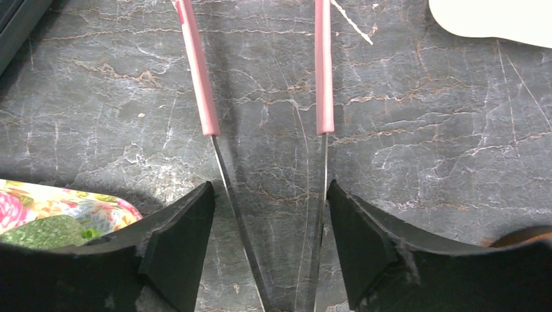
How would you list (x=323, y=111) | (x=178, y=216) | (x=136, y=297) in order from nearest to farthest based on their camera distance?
(x=136, y=297)
(x=178, y=216)
(x=323, y=111)

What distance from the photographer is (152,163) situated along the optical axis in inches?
6.10

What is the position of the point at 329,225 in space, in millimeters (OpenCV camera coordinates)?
(30, 38, 154)

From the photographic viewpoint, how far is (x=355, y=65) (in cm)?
16.2

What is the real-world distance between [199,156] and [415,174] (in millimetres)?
121

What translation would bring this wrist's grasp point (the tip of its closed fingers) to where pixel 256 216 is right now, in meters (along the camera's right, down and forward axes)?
(-0.008, 0.016, 0.004)

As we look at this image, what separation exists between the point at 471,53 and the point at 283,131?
12.0 cm

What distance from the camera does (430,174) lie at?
157 millimetres

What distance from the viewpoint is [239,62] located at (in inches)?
6.32

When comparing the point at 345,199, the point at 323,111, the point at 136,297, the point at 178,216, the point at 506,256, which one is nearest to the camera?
the point at 506,256

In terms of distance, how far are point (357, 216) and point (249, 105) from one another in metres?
0.089

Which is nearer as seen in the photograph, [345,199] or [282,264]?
[345,199]

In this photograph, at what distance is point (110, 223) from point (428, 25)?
0.695 ft

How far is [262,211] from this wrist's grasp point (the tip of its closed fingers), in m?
0.015

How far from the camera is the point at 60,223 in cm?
12.7

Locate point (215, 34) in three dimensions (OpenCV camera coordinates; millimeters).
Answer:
(-34, -71, 162)

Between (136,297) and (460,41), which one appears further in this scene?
(460,41)

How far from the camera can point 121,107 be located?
15.7 cm

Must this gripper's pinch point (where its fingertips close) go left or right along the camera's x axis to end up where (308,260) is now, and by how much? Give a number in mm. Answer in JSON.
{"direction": "right", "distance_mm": 20}

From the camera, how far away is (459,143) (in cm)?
15.9

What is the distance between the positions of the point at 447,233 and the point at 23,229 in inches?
8.03

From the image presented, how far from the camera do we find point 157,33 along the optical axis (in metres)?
0.161

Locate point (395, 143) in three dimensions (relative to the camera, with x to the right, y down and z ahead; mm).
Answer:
(68, -7, 158)

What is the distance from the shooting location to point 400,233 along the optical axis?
0.082 meters

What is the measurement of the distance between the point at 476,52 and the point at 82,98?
229mm

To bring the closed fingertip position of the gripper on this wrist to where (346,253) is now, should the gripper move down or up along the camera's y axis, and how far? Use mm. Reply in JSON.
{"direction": "down", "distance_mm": 23}
